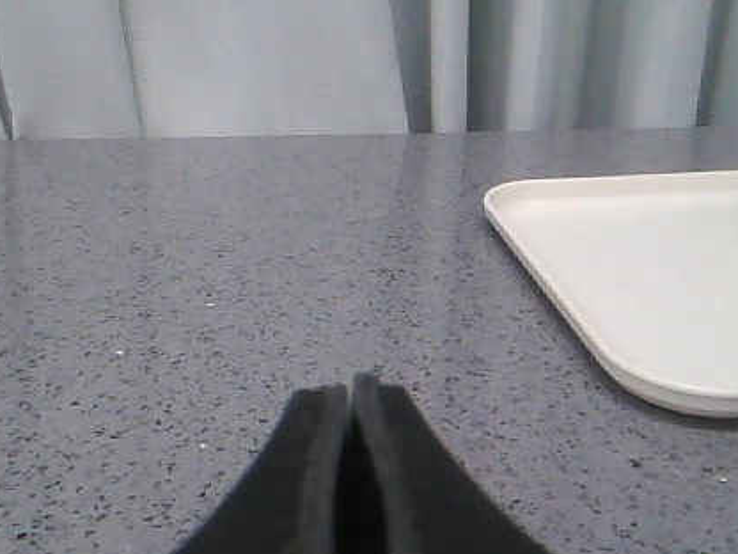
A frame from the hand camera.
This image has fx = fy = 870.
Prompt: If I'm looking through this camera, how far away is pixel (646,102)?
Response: 0.633 m or so.

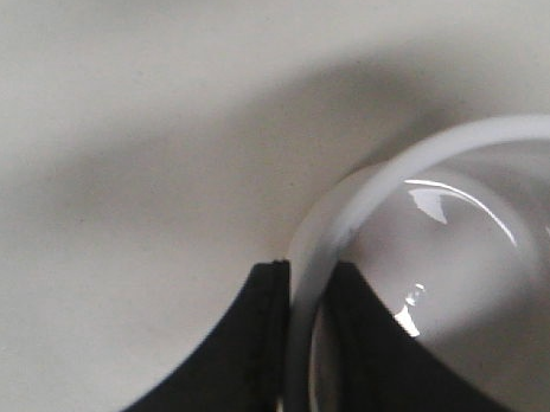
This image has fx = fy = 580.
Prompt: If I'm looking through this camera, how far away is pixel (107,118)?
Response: 0.176 m or so.

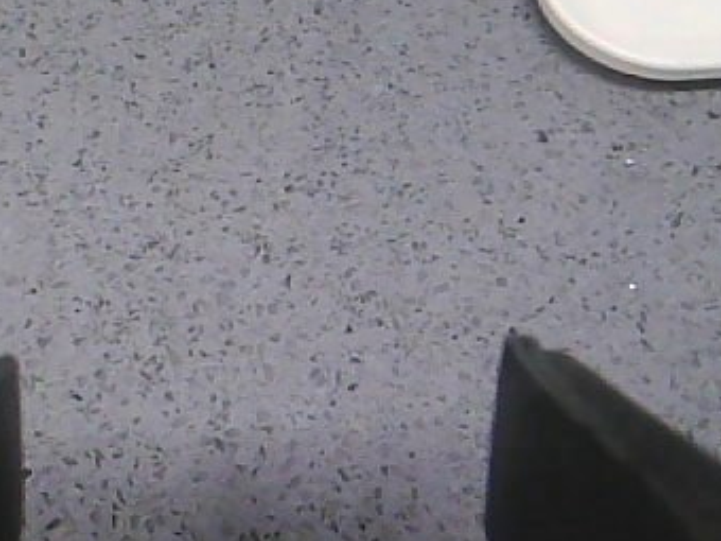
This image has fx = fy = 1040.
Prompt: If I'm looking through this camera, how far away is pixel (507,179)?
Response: 0.282 m or so.

